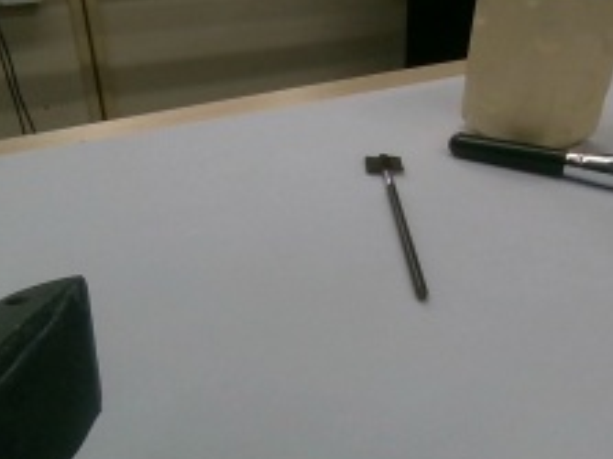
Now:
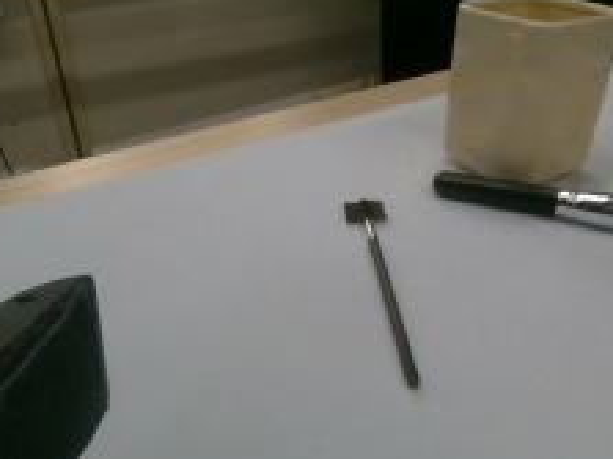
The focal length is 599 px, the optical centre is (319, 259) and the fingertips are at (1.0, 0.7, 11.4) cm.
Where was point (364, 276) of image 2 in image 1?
[381, 220]
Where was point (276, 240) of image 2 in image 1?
[299, 186]
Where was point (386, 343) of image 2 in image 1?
[399, 272]
